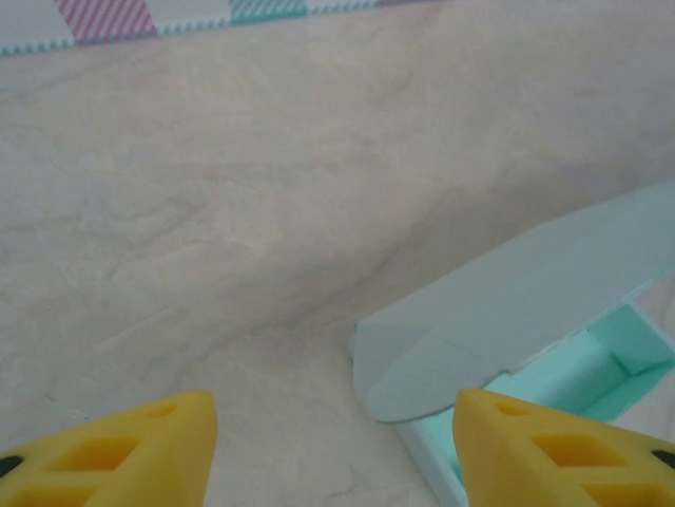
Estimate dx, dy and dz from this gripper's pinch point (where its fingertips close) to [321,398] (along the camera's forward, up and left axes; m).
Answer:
(0.160, -0.052, 0.007)

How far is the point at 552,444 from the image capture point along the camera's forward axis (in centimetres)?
7.0

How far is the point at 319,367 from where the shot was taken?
0.861 feet

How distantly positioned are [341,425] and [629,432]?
0.20 meters

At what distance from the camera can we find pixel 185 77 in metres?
0.41

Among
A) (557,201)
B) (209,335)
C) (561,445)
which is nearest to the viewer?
(561,445)

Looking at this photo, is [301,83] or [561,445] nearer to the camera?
[561,445]

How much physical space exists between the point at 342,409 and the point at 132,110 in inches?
12.89

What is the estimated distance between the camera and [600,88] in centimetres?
39.6

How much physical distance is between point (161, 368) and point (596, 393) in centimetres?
27.1

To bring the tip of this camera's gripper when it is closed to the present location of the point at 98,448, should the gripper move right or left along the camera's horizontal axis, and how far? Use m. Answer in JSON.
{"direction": "left", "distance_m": 0.041}

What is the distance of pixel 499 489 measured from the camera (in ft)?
0.23

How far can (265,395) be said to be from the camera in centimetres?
25.4

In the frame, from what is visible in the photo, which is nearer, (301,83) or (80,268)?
(80,268)

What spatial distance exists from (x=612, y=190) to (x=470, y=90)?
15.5cm

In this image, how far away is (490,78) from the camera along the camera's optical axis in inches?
15.93

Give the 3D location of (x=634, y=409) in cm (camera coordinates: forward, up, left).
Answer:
(24.8, -9.3, -18.3)

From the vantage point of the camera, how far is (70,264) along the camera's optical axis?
0.30m

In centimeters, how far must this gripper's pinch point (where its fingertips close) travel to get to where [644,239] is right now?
12.0

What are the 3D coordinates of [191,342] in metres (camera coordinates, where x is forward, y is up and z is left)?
(0.271, -0.057, 0.092)

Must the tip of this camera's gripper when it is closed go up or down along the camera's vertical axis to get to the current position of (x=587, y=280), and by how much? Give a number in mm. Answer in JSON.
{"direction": "up", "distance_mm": 27}

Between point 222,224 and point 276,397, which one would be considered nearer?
point 276,397

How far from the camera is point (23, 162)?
35.2 cm

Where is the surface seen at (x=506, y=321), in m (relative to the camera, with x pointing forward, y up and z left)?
(0.120, -0.019, -0.051)

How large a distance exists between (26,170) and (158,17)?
0.23m

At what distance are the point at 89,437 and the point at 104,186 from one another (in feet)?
1.04

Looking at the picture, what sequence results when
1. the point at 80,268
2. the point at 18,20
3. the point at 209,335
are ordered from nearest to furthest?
the point at 209,335 → the point at 80,268 → the point at 18,20
